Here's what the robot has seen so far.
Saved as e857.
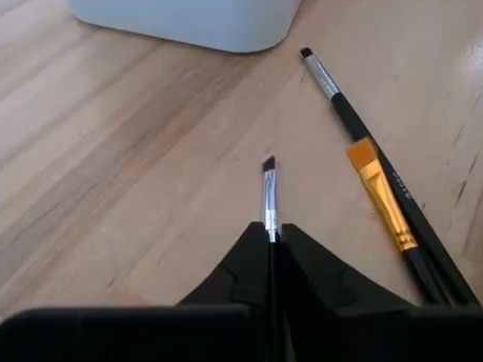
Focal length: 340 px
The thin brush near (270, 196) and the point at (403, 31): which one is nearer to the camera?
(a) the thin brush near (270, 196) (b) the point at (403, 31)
a
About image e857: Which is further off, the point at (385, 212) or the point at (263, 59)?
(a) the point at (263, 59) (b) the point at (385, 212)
a
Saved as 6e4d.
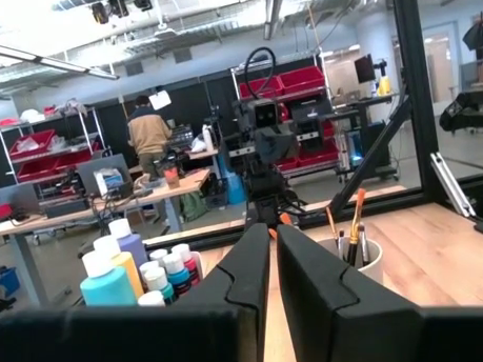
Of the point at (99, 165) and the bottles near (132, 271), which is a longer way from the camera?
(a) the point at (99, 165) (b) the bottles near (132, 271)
a
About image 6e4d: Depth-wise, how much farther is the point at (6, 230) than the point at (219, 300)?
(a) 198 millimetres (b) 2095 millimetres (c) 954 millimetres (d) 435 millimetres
b
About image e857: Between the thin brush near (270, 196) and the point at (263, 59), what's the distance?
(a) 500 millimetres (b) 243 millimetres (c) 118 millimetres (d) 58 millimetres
d
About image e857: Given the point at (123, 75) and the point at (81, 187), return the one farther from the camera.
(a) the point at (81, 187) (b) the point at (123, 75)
b
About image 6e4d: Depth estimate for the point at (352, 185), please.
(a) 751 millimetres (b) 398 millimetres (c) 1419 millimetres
a
